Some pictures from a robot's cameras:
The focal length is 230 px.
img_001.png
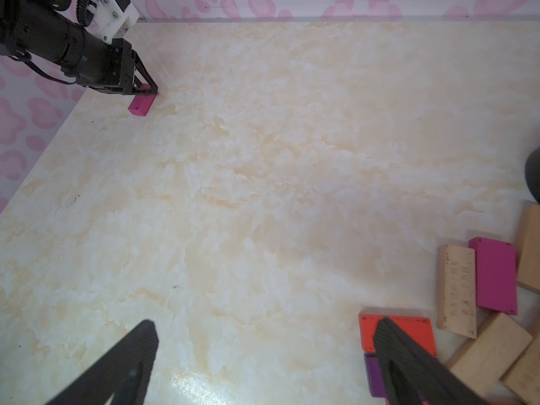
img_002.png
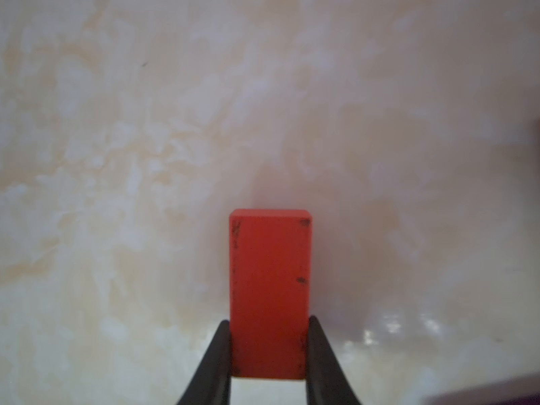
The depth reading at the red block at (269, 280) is 76 mm.
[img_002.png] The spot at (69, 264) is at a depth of 125 mm.
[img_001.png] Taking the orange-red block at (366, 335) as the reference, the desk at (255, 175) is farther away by 104 mm.
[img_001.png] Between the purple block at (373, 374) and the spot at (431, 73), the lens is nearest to the purple block at (373, 374).
